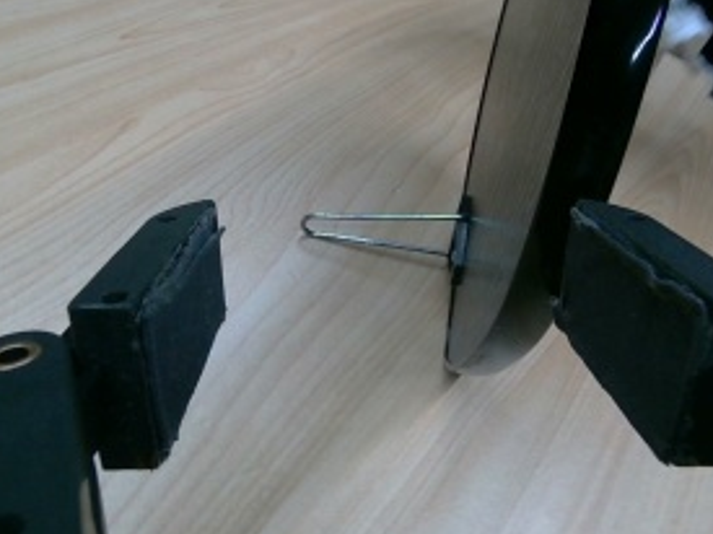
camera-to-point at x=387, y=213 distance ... 282 mm
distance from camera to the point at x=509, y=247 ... 145 mm
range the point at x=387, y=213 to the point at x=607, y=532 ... 163 mm
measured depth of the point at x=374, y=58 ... 371 mm
